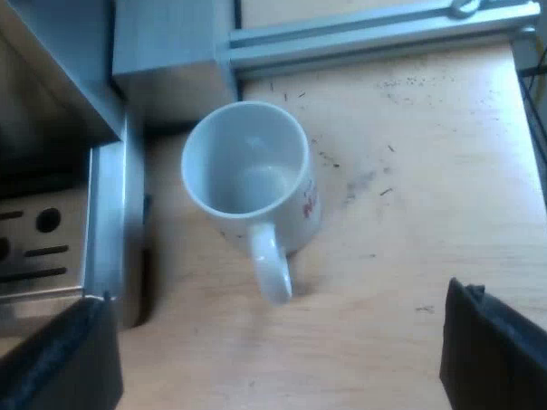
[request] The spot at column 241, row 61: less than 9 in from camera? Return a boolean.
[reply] False
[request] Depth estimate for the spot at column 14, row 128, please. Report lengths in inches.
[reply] 15.6 in
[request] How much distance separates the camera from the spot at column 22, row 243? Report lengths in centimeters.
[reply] 39.0 cm
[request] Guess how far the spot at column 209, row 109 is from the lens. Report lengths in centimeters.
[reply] 45.1 cm
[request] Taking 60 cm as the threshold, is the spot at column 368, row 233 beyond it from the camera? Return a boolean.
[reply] False
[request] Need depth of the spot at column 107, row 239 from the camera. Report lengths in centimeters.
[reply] 38.4 cm
